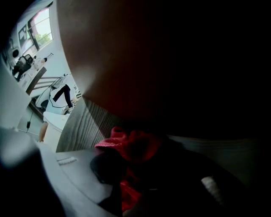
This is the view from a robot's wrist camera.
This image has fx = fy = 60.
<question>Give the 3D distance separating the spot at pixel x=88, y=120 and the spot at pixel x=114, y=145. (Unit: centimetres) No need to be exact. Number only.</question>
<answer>5</answer>
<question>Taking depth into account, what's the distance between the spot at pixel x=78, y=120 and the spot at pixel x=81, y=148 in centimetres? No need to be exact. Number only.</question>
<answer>4</answer>
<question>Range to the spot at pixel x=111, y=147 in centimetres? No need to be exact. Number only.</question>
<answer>7</answer>
